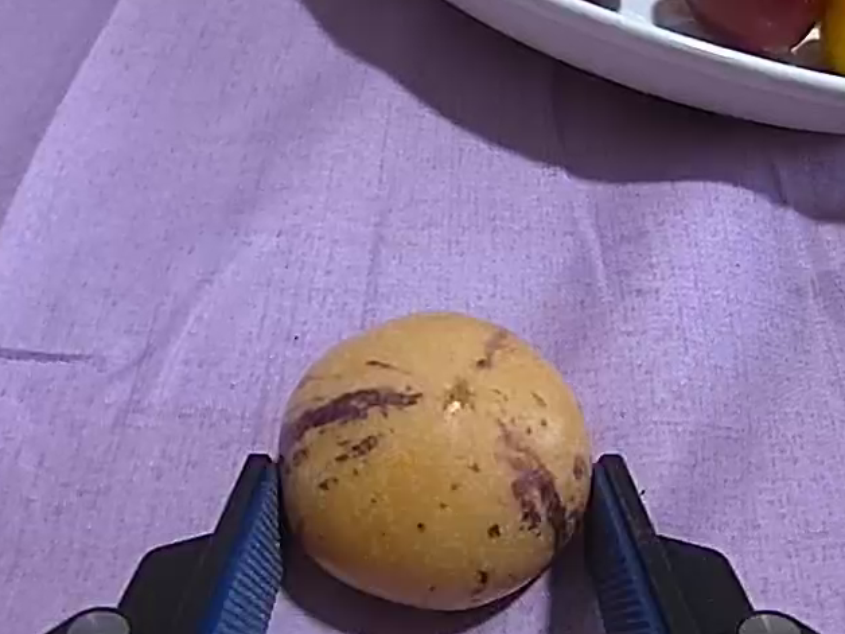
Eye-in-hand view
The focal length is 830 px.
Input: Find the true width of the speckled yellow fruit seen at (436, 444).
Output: 4.3 centimeters
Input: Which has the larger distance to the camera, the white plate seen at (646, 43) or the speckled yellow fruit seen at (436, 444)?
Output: the white plate
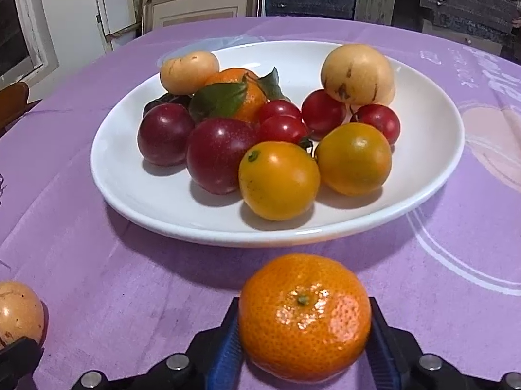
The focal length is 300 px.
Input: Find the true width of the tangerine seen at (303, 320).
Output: 4.5 centimeters
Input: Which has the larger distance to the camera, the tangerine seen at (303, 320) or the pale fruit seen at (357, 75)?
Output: the pale fruit
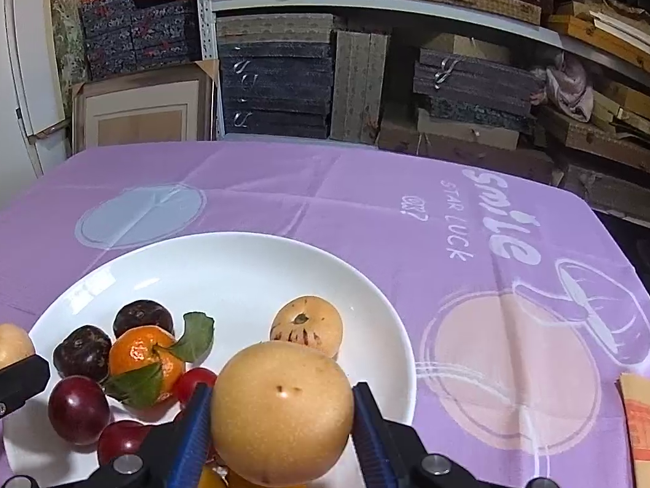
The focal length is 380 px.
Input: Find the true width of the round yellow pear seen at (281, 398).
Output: 4.1 centimeters
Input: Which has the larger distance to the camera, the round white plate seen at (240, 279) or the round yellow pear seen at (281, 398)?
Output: the round white plate
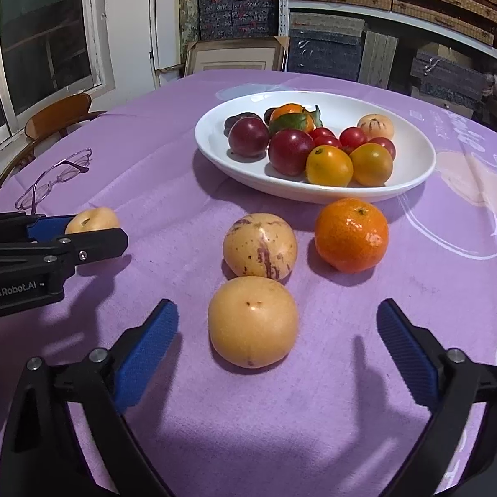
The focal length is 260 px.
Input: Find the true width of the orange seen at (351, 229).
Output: 4.6 centimeters
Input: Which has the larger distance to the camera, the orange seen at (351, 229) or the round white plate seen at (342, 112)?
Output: the round white plate
